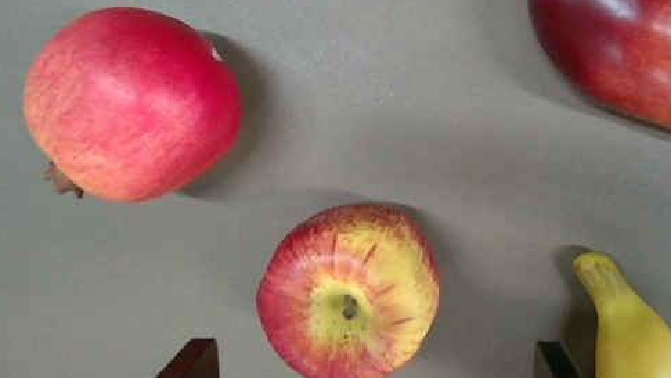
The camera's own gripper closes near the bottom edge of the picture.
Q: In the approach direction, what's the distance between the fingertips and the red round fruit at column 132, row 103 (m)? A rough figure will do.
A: 0.03
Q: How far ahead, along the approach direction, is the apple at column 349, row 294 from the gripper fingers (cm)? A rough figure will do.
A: 4
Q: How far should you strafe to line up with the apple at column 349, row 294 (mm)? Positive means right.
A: -13
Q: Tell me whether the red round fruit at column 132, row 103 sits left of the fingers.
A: yes
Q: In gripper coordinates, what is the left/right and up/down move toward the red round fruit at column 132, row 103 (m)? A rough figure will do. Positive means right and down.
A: (-0.09, -0.08)
